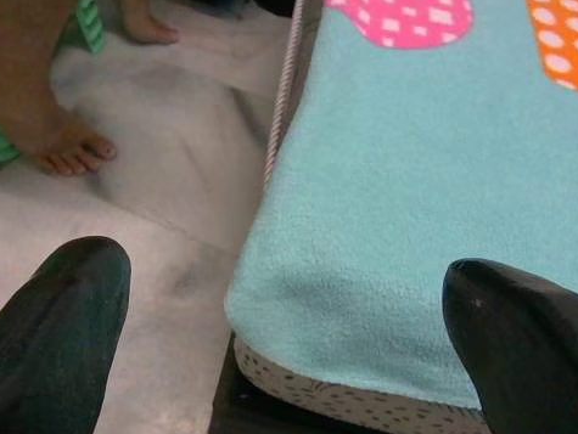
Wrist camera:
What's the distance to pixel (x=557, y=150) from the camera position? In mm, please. approx. 311 millimeters
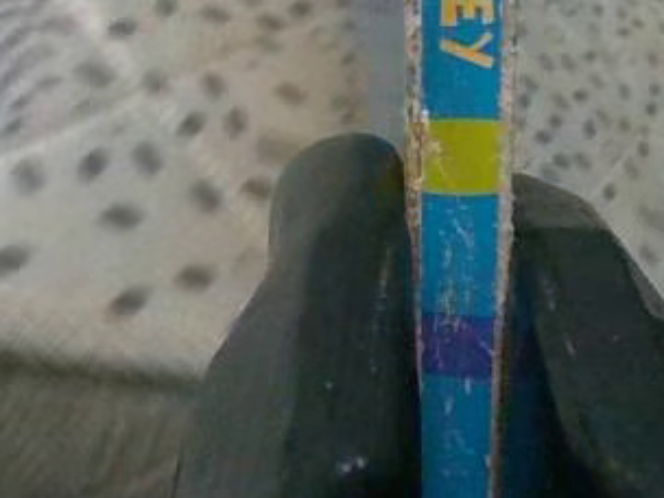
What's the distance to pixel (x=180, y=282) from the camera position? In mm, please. approx. 211 millimeters
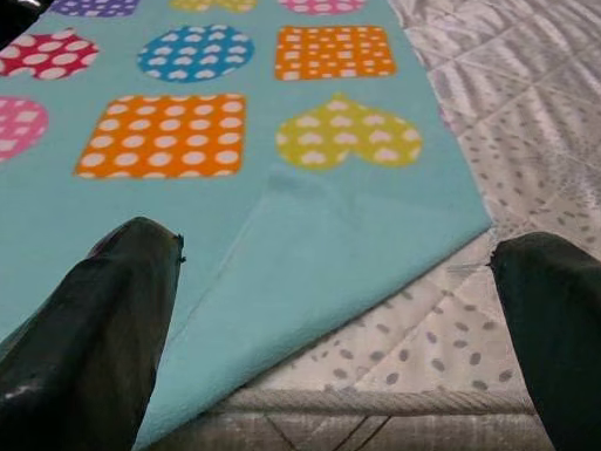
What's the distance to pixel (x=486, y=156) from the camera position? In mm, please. approx. 410 millimeters
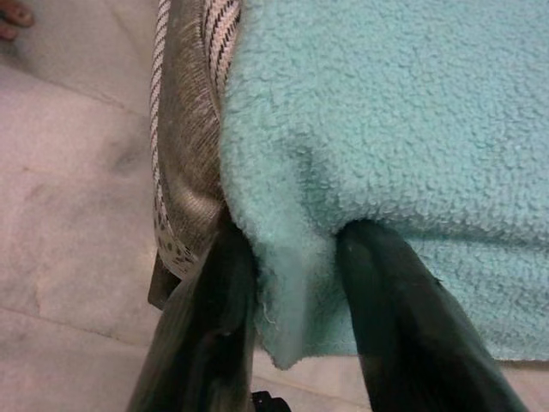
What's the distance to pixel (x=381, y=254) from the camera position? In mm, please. approx. 72 millimeters
